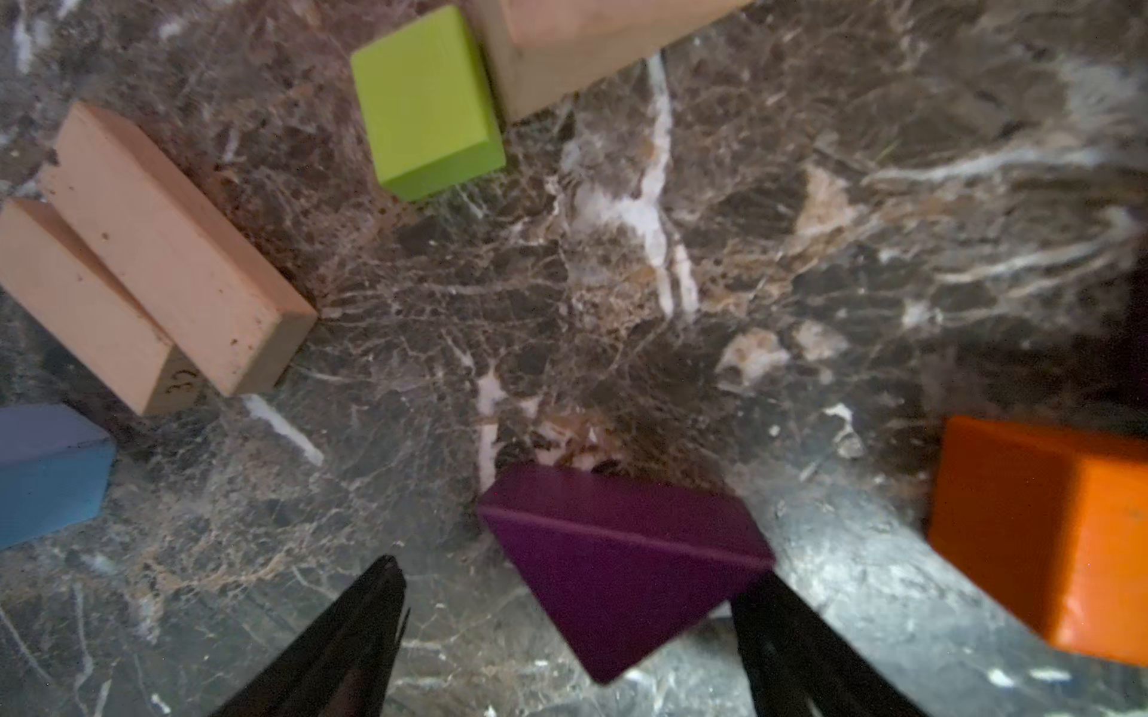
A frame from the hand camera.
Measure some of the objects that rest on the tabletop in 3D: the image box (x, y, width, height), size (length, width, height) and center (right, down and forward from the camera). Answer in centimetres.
- green cube: [351, 6, 154, 195]; [3.2, 3.0, 1.6]; [-3.3, -5.6, 9.8] cm

